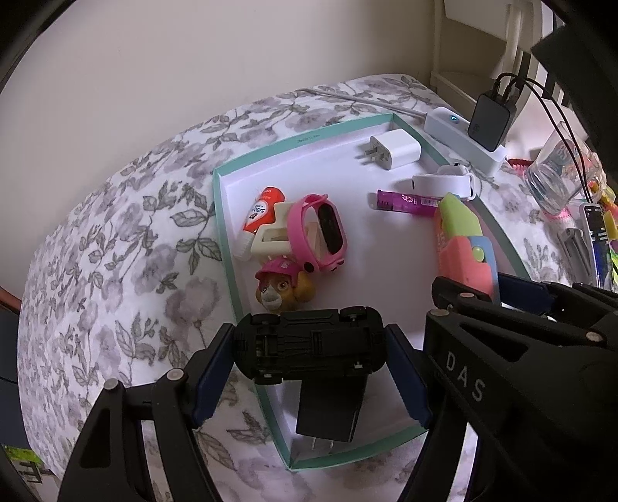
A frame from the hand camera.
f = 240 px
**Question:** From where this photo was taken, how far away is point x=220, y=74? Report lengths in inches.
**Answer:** 12.1 inches

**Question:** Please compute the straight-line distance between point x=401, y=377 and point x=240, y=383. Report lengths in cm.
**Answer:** 13.8 centimetres

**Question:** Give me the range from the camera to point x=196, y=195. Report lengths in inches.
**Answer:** 10.6 inches

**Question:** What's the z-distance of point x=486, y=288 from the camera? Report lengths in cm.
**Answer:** 11.1 centimetres

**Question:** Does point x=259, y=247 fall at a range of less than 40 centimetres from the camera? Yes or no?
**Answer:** yes

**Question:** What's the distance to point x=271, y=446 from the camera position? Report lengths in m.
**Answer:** 0.146 metres

